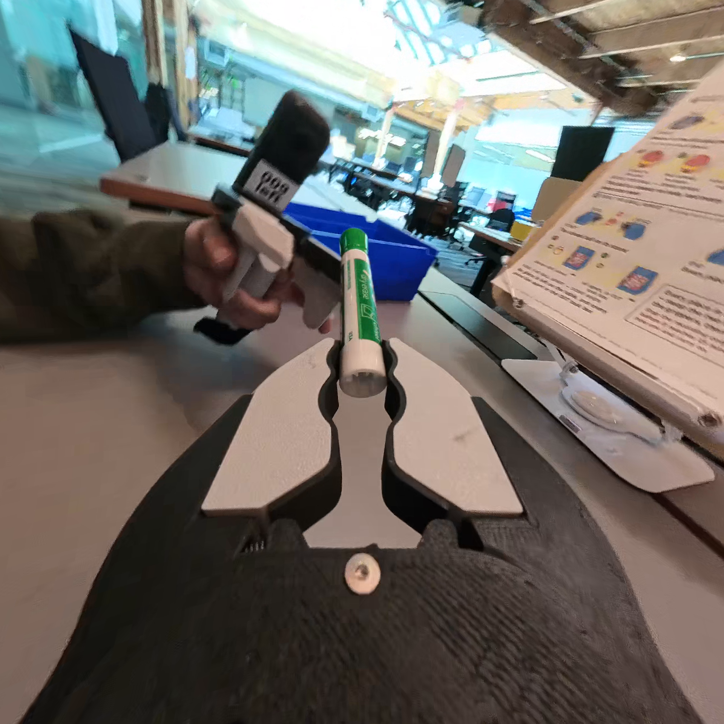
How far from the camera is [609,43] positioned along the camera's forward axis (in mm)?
4603

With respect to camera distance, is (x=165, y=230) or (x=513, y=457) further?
(x=165, y=230)

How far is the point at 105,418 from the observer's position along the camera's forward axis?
220mm

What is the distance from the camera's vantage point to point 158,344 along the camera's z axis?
300 mm

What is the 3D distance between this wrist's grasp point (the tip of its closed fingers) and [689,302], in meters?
0.316

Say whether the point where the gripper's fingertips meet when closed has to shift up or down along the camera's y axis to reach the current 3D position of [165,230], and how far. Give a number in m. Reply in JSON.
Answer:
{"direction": "up", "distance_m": 0.104}

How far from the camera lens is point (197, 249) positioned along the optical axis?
245mm

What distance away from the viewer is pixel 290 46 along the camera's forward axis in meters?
4.810

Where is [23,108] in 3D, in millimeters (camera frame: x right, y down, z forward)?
(-3983, -2988, 3579)

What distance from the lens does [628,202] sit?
1.090 feet

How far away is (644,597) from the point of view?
209 mm

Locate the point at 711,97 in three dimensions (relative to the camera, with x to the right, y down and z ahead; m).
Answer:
(0.370, -0.280, 0.321)

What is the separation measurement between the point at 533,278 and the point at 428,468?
375mm

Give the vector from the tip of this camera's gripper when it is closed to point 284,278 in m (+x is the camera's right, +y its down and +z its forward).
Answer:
(-0.067, -0.063, 0.116)

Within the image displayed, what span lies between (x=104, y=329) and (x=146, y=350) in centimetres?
4.4

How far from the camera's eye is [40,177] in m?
2.949

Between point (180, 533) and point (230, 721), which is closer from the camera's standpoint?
point (230, 721)

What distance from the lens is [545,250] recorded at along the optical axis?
373 mm

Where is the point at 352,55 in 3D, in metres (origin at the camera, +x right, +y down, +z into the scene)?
(-0.163, -5.007, 4.964)

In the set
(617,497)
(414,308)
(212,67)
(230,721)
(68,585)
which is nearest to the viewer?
(230,721)

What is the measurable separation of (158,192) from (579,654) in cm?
83.2

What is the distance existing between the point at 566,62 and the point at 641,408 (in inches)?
286.24

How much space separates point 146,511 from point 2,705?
5.53 inches

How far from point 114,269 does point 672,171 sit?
546mm

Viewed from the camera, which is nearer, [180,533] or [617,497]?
[180,533]

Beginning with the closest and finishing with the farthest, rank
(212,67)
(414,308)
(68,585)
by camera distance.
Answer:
(68,585) < (414,308) < (212,67)

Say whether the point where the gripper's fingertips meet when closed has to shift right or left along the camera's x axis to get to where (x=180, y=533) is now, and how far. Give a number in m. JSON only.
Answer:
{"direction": "left", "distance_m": 0.036}
